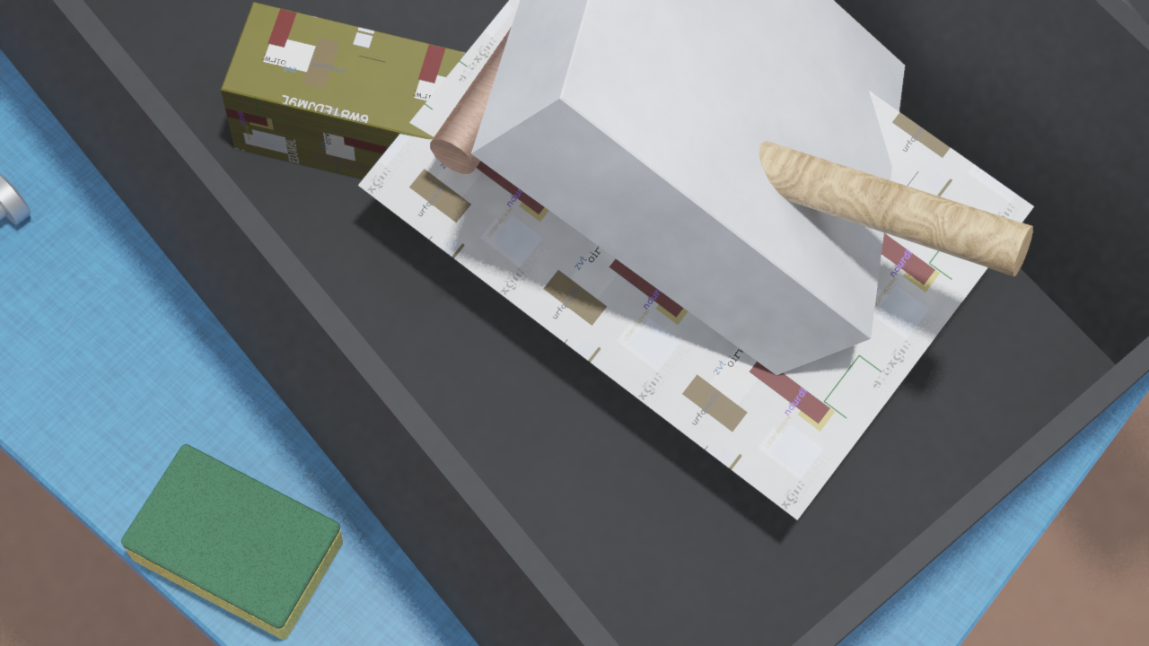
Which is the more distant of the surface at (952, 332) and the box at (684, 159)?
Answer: The surface at (952, 332).
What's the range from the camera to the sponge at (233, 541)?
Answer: 82.1 centimeters.
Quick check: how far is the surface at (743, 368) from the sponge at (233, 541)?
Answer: 27.9 centimeters.
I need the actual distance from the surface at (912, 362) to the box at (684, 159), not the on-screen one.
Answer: 18.7 centimeters.
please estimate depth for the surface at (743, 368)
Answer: 84.6 centimeters.
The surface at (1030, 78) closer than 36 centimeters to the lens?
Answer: No.
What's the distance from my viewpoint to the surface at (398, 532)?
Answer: 83.6 centimeters.
